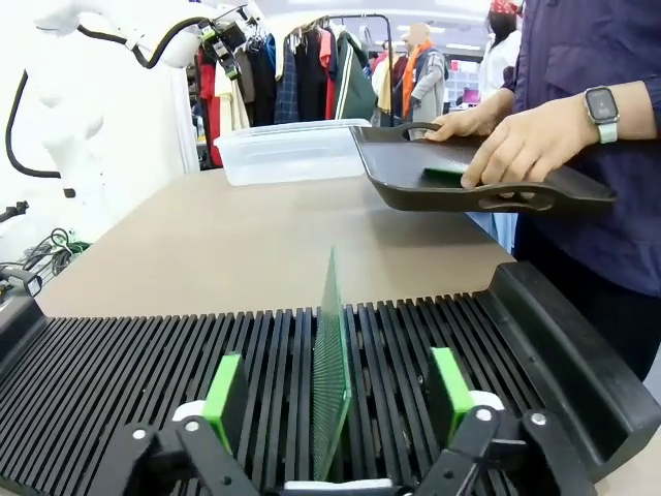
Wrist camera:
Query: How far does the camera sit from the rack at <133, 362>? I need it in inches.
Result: 9.5
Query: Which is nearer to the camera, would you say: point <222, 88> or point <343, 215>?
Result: point <343, 215>
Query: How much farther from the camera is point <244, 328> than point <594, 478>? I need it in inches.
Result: 5.4
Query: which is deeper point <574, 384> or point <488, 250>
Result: point <488, 250>
